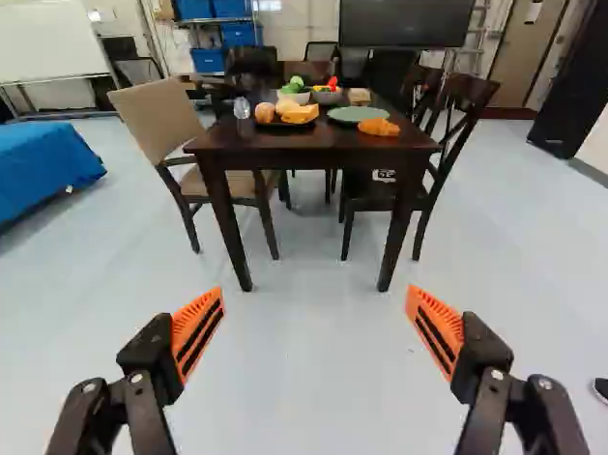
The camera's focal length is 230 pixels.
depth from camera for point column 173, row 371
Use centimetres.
~11.7 centimetres
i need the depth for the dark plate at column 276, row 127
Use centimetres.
~87.2 centimetres
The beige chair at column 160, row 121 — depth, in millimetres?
~1045 millimetres
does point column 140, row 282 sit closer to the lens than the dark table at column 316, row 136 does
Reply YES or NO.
NO
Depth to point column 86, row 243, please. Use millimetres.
~1494 millimetres
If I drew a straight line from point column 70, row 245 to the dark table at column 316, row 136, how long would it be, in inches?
~67.9 inches
